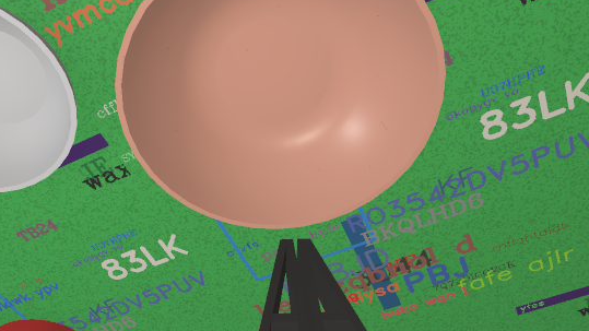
* **fingertip plane to the point at (142, 83) (cm):** 13.3
* **fingertip plane to the bowl at (280, 79) (cm):** 15.7
* **fingertip plane to the point at (346, 252) (cm):** 16.3
* **fingertip plane to the point at (330, 144) (cm):** 14.9
* **the point at (142, 83) offset left or right of the gripper (cm; use signs: + is right):** -5.9
* **wrist image vertical delta from the gripper's centerline to the point at (346, 252) (cm; positive means up):** -16.1
